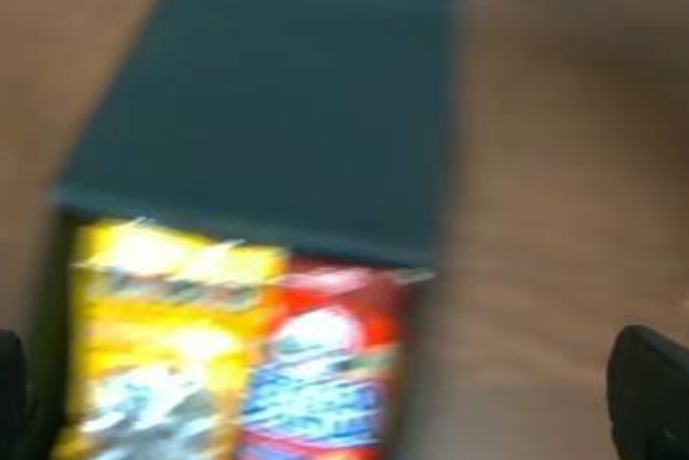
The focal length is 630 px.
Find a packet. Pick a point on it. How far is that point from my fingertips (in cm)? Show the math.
Where the fingertips would meet: pixel (308, 378), depth ≈ 9.5 cm
Packet: pixel (322, 382), depth ≈ 27.8 cm
Ahead = object depth − fingertip depth = 27.8 − 9.5 = 18.3 cm
Right of the fingertips ≈ 0.6 cm
Down from the fingertips ≈ 6.9 cm
Straight-line distance = √(ahead² + right² + down²) = √(18.3² + 0.6² + 6.9²) = 19.6 cm
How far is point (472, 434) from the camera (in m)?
0.346
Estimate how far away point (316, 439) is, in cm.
27.0
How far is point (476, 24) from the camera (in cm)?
39.6
